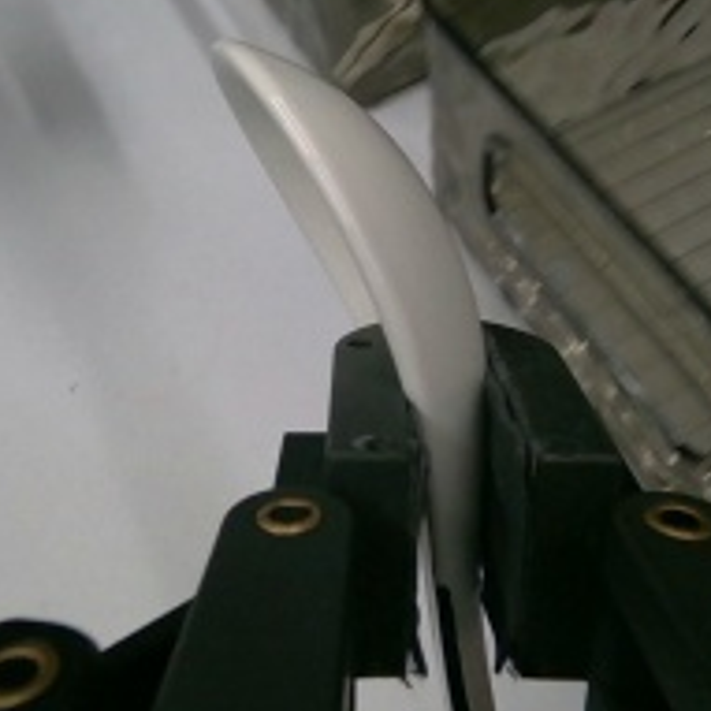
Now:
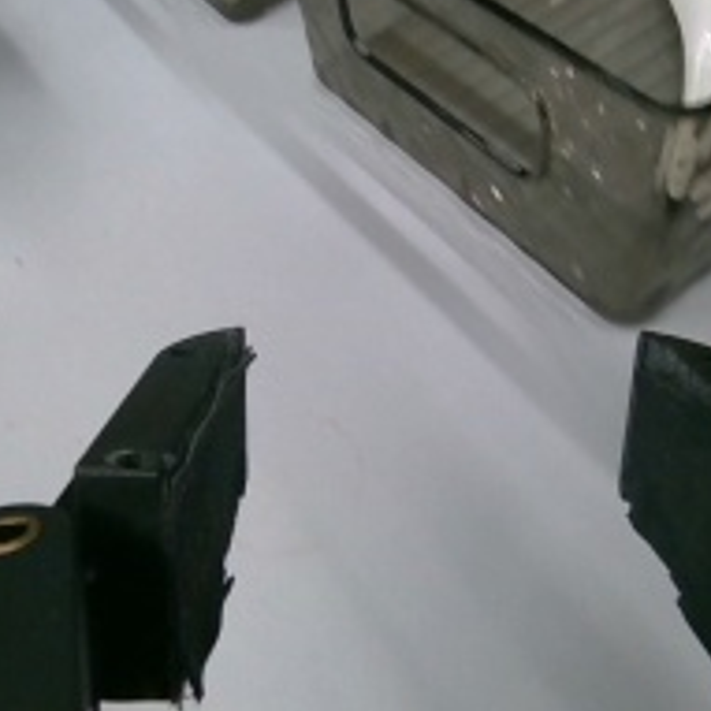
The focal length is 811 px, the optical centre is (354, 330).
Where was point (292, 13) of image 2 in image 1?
[417, 110]
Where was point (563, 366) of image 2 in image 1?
hidden
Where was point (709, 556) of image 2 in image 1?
on the gripper
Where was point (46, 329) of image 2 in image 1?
[95, 488]
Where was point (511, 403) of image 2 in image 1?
hidden
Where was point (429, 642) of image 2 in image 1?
out of view
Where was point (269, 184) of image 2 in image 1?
hidden
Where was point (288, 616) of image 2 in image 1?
out of view
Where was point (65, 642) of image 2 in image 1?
on the gripper
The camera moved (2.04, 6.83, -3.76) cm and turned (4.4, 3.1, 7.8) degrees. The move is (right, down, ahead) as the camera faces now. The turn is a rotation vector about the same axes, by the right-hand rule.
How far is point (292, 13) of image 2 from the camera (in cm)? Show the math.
Match in image 1: (417, 110)
Lens distortion: small
Corrected for the turn = (417, 110) rotated by (-4.4, -3.1, -7.8) degrees = (347, 172)
Disparity in y = 172 − 13 = 159 px
Pixels from centre = 172 − 330 = -158 px
Depth = (focal length × move down − pixels from centre × move ahead) / disparity = (811 × 6.83 − (-158) × (-3.76)) / 159 = (5539.13 − 594.08) / 159 = 4945.05 / 159 = 31.1 cm
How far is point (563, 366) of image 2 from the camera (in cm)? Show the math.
Match in image 1: hidden, so can't triangulate
Estimated depth ≈ 21.2 cm
